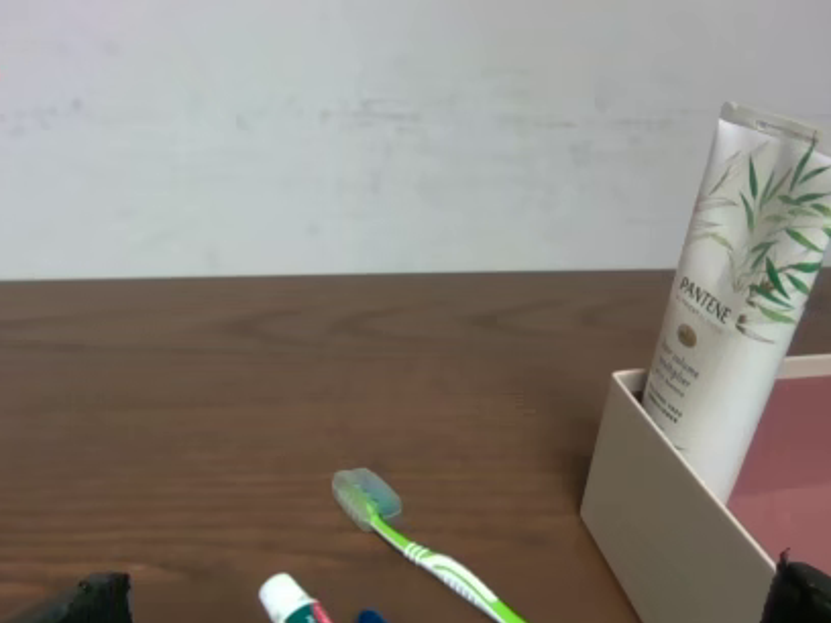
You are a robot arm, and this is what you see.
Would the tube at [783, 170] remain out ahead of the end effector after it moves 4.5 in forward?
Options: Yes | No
Yes
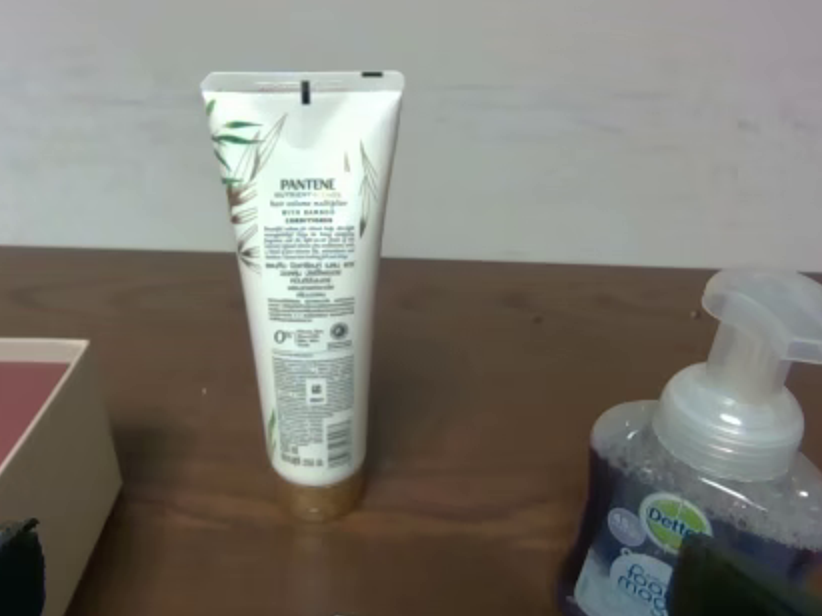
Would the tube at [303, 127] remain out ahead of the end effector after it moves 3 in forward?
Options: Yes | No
Yes
